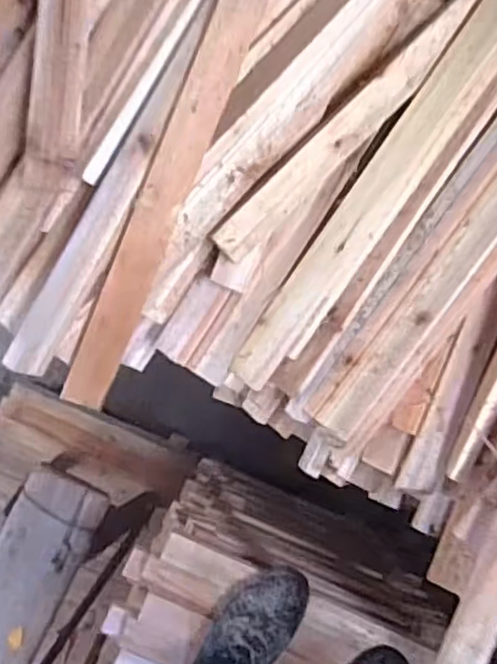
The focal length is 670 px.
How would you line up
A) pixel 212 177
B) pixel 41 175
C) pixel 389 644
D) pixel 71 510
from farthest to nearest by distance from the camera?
pixel 71 510 → pixel 389 644 → pixel 212 177 → pixel 41 175

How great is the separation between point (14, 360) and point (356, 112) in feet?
1.40

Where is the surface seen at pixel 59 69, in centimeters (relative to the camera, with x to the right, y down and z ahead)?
(-16.4, -23.0, 59.5)

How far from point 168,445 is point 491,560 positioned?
123.6cm

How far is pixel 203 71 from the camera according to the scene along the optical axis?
63.4 centimetres

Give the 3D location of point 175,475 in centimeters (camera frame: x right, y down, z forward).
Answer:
(-19.0, 37.9, 180.5)

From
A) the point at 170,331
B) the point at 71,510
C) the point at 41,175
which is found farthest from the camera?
the point at 71,510

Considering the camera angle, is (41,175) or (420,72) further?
(420,72)

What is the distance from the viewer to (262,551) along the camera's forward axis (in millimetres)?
1082

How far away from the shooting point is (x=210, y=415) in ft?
6.66

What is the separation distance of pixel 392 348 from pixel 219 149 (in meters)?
0.29

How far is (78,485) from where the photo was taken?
125.8cm

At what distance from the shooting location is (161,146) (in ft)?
2.12

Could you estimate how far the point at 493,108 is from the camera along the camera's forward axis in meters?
0.74

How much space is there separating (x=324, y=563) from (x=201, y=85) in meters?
0.88

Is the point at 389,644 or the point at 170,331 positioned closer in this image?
the point at 170,331

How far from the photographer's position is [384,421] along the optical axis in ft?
2.56

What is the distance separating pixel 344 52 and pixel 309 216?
6.98 inches

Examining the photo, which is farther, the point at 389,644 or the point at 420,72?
the point at 389,644

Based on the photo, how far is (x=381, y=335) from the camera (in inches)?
29.72

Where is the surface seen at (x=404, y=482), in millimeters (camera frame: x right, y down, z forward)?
(184, 176, 786)

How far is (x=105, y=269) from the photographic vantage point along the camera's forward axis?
2.237ft

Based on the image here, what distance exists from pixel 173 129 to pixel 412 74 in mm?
270
